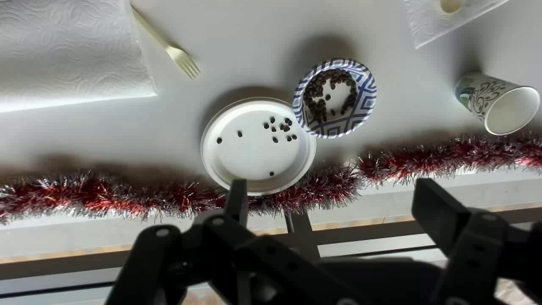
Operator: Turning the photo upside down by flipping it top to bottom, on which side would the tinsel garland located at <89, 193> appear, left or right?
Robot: Left.
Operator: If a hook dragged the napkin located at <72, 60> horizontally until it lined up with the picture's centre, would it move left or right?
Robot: Right.
